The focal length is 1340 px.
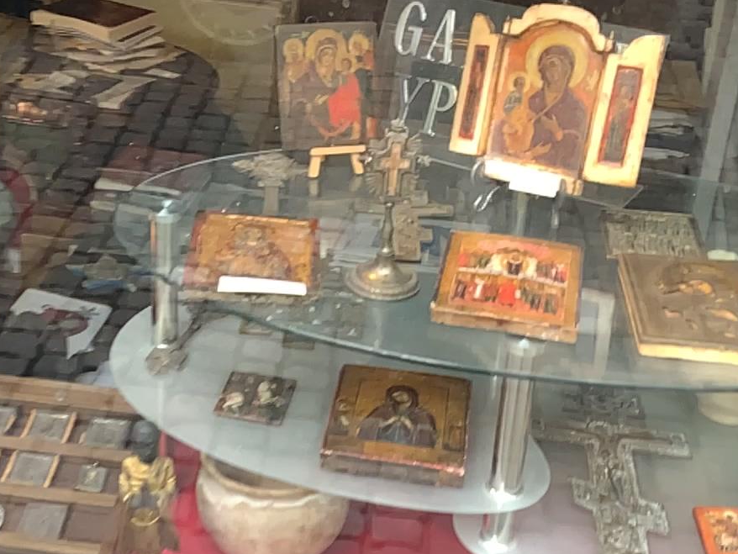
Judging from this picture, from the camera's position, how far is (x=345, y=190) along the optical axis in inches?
54.8

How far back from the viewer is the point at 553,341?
4.08 ft

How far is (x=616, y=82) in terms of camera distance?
1.10 meters

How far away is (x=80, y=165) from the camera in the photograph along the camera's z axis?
113cm

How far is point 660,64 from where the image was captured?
3.53 feet

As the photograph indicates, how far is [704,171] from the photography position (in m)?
1.11

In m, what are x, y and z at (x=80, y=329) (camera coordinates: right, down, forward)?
(-0.42, 0.08, 1.96)

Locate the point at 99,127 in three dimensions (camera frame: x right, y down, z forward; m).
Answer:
(-0.22, -0.12, 1.10)

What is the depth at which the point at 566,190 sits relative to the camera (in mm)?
1160

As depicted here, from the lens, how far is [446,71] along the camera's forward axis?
108cm

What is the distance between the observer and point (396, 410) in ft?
4.74

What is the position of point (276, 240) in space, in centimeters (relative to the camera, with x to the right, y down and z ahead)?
(-10, -4, 139)
